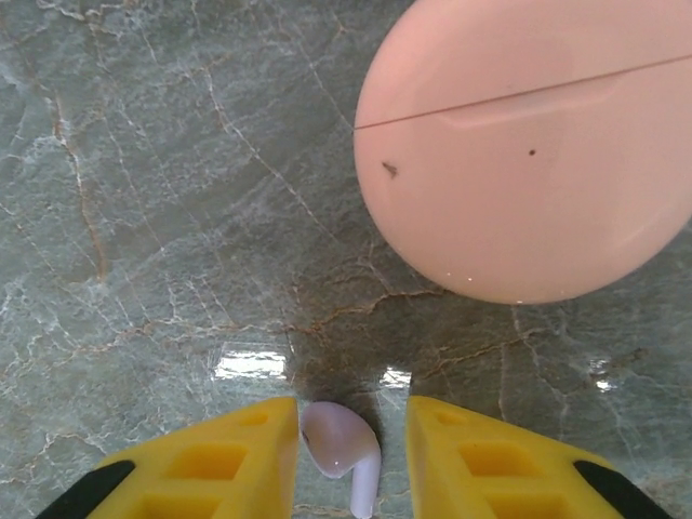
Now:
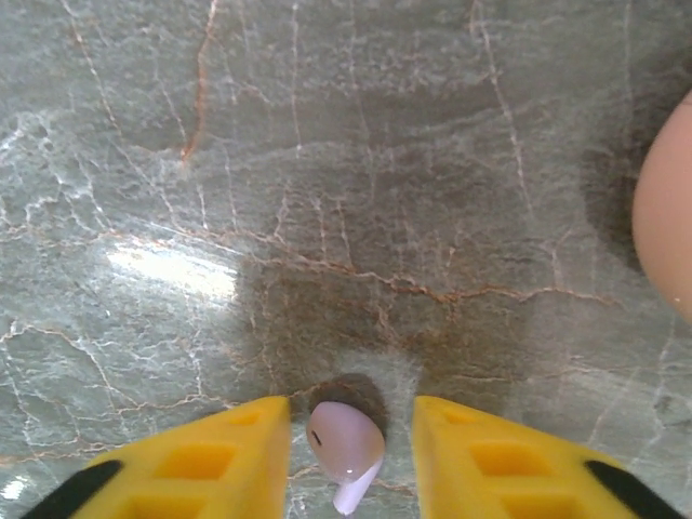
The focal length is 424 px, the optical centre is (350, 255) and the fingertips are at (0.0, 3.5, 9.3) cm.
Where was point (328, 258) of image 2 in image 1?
[216, 323]
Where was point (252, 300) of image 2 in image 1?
[182, 371]
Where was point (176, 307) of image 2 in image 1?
[138, 392]
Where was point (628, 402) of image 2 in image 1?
[515, 379]
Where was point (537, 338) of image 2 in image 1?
[401, 342]
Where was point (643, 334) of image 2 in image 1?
[487, 311]
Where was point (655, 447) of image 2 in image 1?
[571, 418]
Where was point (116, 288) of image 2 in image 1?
[96, 388]
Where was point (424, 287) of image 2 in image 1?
[291, 324]
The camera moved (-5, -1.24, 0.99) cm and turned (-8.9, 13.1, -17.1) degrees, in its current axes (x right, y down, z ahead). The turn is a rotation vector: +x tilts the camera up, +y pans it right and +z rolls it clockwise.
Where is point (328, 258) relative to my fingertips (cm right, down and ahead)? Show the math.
In image 1: (216, 323)
Lens distortion: small
With the camera's turn undone = (216, 323) rotated by (8.9, -13.1, 17.1) degrees = (95, 199)
Disparity in x = 95 - 328 = -233 px
Pixels from centre = 95 - 350 = -255 px
Depth = (focal length * move right - pixels from centre * move ahead) / disparity = (424 * (-5) - (-255) * 0.99) / (-233) = (-2120 - (-252.45)) / (-233) = -1867.55 / (-233) = 8.0 cm
Right of the camera = (x - centre x) * depth / focal length = (328 - 350) * 8.0 / 424 = -0.4 cm
Down from the camera = (y - centre y) * depth / focal length = (258 - 255) * 8.0 / 424 = 0.1 cm
From the fingertips = (right, down, depth) - fingertips = (-0.4, 0.1, 8.0) - (0.0, 3.5, 9.3) = (-0.4, -3.4, -1.3) cm
Between the fingers? no
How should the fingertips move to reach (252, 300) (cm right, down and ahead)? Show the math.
In image 1: (182, 371)
Lens distortion: small
With the camera's turn undone = (182, 371) rotated by (8.9, -13.1, 17.1) degrees = (42, 239)
Disparity in x = 42 - 252 = -210 px
Pixels from centre = 42 - 350 = -308 px
Depth = (focal length * move right - pixels from centre * move ahead) / disparity = (424 * (-5) - (-308) * 0.99) / (-210) = (-2120 - (-304.92)) / (-210) = -1815.08 / (-210) = 8.6 cm
Right of the camera = (x - centre x) * depth / focal length = (252 - 350) * 8.6 / 424 = -2.0 cm
Down from the camera = (y - centre y) * depth / focal length = (300 - 255) * 8.6 / 424 = 0.9 cm
From the fingertips = (right, down, depth) - fingertips = (-2.0, 0.9, 8.6) - (0.0, 3.5, 9.3) = (-2.0, -2.6, -0.7) cm
Between the fingers? no
